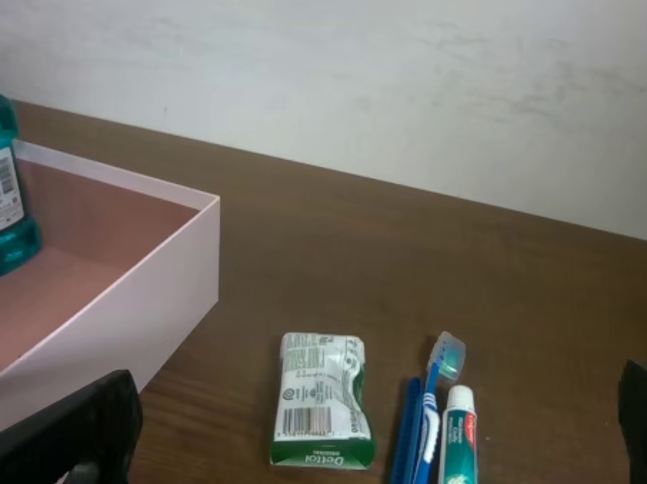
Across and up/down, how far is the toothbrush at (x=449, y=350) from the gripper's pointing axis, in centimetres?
Right by 6.3 centimetres, down by 15.5 centimetres.
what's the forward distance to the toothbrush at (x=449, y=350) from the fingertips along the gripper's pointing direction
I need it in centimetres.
~20.3 centimetres.
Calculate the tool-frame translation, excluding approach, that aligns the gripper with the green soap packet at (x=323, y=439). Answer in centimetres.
Left by 2.0 centimetres, down by 13.0 centimetres.
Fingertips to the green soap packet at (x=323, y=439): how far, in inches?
~6.5 inches.
